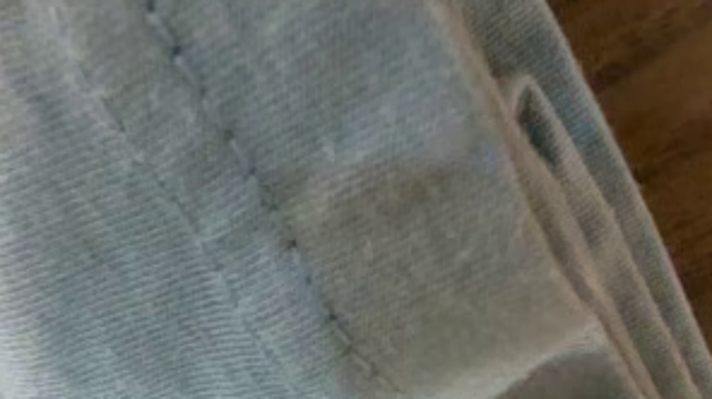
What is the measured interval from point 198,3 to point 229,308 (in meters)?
0.027

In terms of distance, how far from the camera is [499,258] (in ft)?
0.224

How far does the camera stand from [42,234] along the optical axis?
77 millimetres

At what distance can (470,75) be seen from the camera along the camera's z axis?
0.212 feet

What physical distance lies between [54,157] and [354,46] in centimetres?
2.9

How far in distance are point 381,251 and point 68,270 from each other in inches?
1.17

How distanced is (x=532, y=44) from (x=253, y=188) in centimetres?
2.7

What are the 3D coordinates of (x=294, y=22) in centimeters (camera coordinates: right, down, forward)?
(-0.4, -1.4, 6.5)

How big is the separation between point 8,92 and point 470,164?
0.132ft

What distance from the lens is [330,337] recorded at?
7.2cm

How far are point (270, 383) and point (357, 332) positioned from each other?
10 mm

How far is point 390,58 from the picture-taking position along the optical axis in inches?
2.55

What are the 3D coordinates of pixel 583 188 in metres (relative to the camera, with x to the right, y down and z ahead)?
(0.021, -0.001, 0.071)

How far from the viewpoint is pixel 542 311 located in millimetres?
69

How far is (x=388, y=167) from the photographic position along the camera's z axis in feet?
0.222

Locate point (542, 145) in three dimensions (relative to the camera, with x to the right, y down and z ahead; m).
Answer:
(0.017, -0.005, 0.070)

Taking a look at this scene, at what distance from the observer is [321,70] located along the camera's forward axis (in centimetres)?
6.6

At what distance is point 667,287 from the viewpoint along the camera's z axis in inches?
2.88
